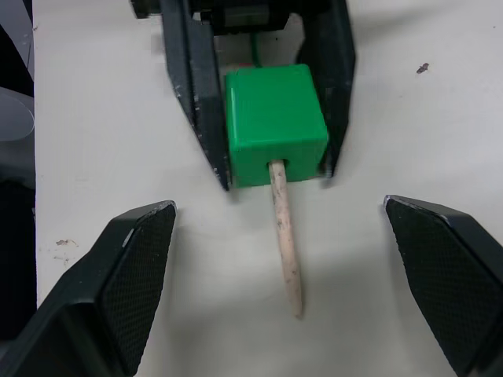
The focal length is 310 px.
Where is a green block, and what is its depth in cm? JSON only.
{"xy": [275, 117], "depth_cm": 9.3}
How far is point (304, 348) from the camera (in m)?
0.092
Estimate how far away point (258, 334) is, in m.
0.094
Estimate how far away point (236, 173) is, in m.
0.102
